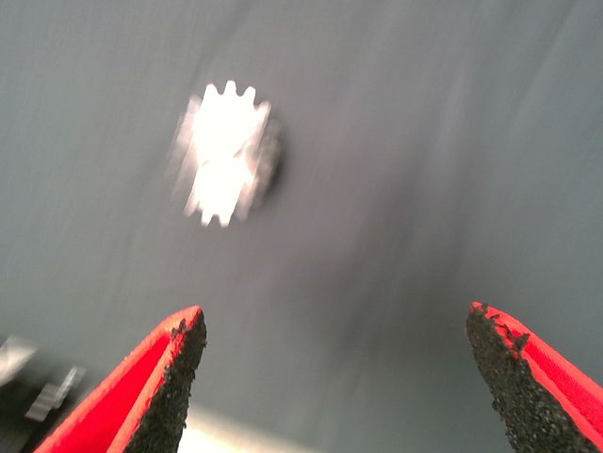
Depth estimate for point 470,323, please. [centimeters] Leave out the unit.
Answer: 9.5
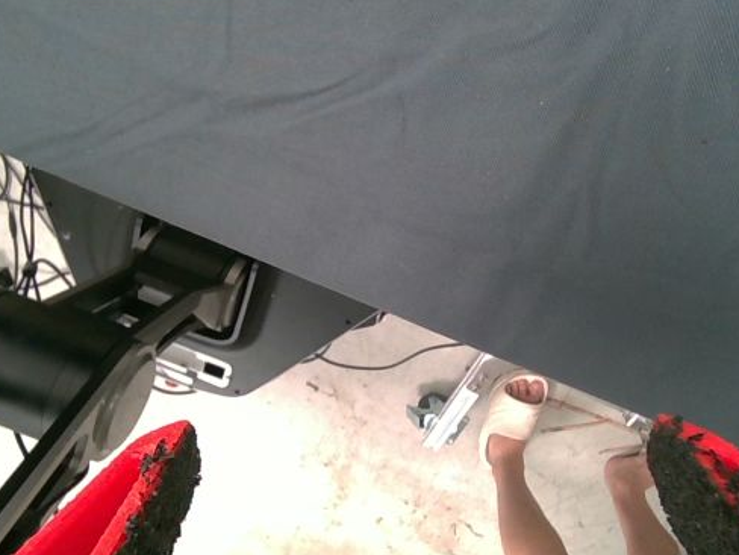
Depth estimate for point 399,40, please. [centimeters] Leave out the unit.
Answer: 24.0
